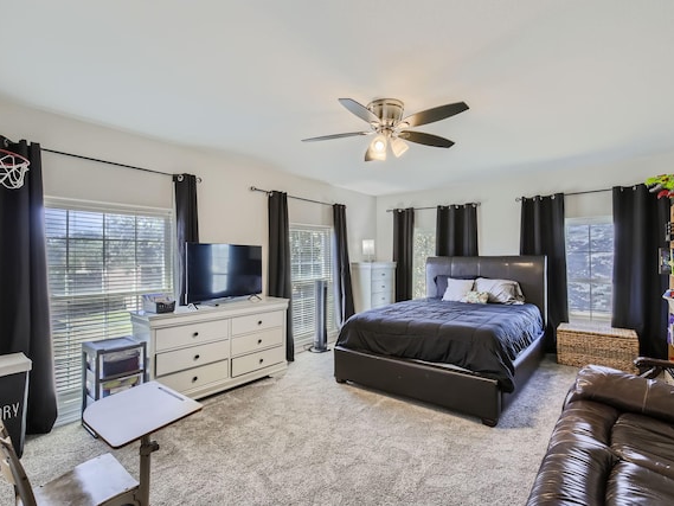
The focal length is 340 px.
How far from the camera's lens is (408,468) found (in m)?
2.16

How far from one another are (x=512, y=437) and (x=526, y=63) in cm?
250

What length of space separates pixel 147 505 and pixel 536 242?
484 centimetres

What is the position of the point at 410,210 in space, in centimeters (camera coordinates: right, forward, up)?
(125, 581, 72)

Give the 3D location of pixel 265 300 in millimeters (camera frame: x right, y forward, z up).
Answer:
(-807, 3975, -542)

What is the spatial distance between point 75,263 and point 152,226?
2.26 feet

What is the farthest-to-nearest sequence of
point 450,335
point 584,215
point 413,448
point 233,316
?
point 584,215 > point 233,316 > point 450,335 > point 413,448

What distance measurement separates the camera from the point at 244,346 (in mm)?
3562

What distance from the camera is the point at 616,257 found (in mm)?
4009

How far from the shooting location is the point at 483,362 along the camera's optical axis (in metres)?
2.70

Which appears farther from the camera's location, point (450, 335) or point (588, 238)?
point (588, 238)

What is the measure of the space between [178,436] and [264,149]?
2.69 m

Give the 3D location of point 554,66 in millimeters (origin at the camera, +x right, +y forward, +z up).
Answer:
(1297, 2006, 1105)

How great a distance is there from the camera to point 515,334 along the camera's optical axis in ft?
10.2

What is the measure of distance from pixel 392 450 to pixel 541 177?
4105mm

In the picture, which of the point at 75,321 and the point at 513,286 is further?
the point at 513,286

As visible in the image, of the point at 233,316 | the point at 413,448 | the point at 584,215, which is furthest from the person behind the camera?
the point at 584,215

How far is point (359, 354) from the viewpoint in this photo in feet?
11.2

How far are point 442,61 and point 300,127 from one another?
1393mm

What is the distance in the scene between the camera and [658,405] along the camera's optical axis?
179 centimetres

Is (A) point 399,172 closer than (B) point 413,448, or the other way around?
(B) point 413,448

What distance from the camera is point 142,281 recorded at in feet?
11.0

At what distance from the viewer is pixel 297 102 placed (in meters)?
2.53
